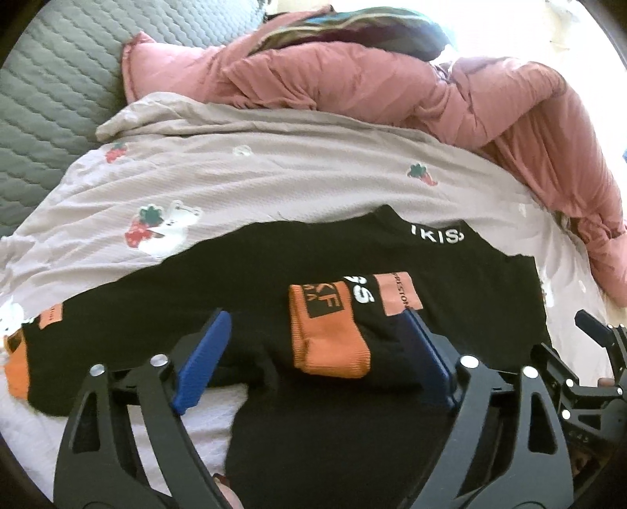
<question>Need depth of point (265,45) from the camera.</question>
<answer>393mm.</answer>
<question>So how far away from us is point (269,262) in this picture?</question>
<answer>222mm.</answer>
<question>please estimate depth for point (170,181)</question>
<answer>286mm.</answer>
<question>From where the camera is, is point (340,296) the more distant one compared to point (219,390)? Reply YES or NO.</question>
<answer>YES.</answer>
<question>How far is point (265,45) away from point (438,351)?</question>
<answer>612mm.</answer>
